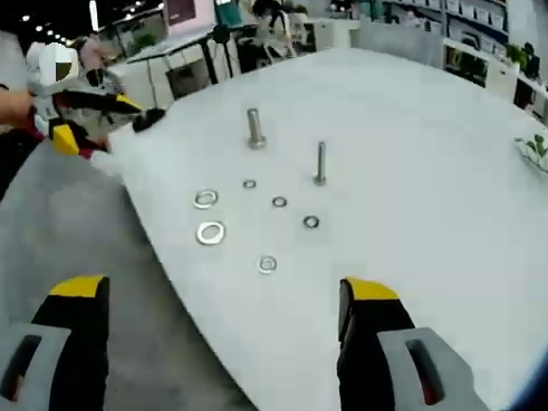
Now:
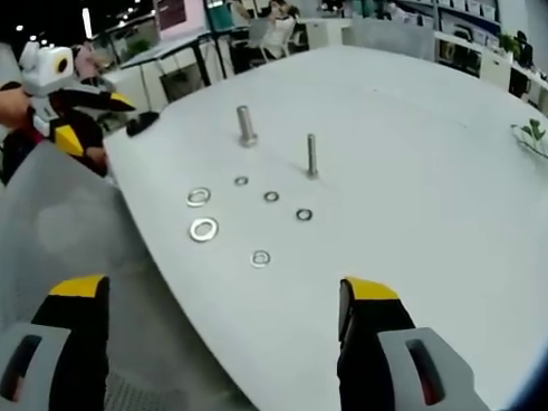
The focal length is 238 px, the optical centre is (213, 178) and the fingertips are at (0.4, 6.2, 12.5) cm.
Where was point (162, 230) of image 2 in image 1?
[168, 232]
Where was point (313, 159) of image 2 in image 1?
[322, 166]
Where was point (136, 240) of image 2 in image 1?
[142, 239]
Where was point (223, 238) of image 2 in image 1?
[230, 242]
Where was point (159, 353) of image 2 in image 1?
[160, 351]
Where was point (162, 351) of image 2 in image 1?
[163, 349]
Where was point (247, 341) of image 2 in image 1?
[249, 350]
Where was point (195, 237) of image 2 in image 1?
[202, 240]
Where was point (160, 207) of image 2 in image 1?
[165, 207]
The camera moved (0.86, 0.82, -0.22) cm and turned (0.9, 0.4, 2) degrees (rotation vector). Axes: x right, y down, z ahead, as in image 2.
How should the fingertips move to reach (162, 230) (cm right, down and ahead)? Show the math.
Same point in image 1: (168, 232)
Lens distortion: small
Corrected for the turn = (168, 232) rotated by (-0.9, -0.4, -2) degrees = (168, 238)
Shift in y = 238 - 230 = 8 px, too small to triangulate
Depth: about 29.0 cm
Right of the camera: about -6.5 cm
Down from the camera: about 6.6 cm
Offset = (right, down, depth) - fingertips = (-6.5, 6.6, 29.0) - (0.4, 6.2, 12.5) = (-6.9, 0.4, 16.5) cm
Between the fingers? no
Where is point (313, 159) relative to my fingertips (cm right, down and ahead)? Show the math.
Same point in image 1: (322, 166)
Lens distortion: small
Corrected for the turn = (322, 166) rotated by (-0.9, -0.4, -2) degrees = (319, 166)
Shift in y = 166 - 159 = 7 px, too small to triangulate
Depth: about 28.0 cm
Right of the camera: about 12.5 cm
Down from the camera: about -2.4 cm
Offset = (right, down, depth) - fingertips = (12.5, -2.4, 28.0) - (0.4, 6.2, 12.5) = (12.1, -8.6, 15.5) cm
Between the fingers? no
